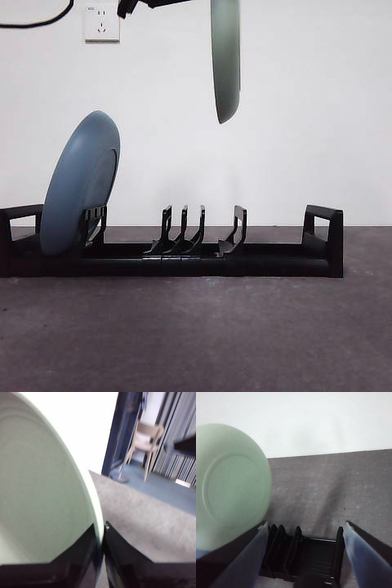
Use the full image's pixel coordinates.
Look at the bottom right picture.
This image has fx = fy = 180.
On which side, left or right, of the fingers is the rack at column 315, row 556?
In the photo, the rack at column 315, row 556 is found to the right of the gripper.
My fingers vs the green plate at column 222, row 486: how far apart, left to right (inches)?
The left/right displacement of the green plate at column 222, row 486 relative to the tool tip is 4.5 in left.
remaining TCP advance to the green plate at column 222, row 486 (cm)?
The approach-axis offset between the TCP and the green plate at column 222, row 486 is 12.3 cm.
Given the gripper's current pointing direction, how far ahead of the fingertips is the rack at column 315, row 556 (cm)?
The gripper's remaining advance to be level with the rack at column 315, row 556 is 26.2 cm.
